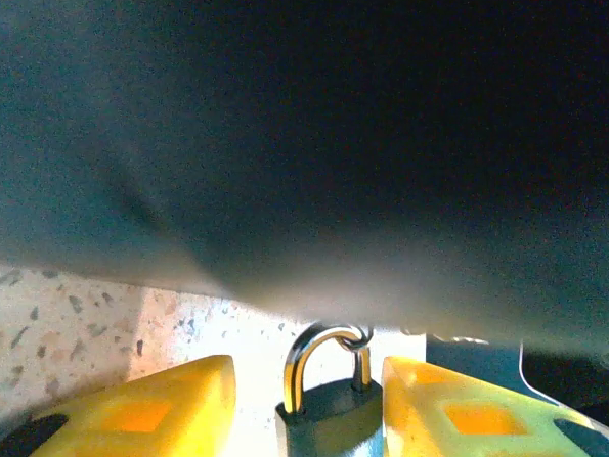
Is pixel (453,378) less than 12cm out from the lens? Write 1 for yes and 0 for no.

1

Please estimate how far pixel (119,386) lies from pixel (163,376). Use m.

Approx. 0.008m.

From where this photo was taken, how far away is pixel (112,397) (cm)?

Approx. 6.9cm.

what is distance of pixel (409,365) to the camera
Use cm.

Approx. 8.2cm.

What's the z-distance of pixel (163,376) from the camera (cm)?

Approx. 7.7cm.

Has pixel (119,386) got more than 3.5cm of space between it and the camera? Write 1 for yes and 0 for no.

1

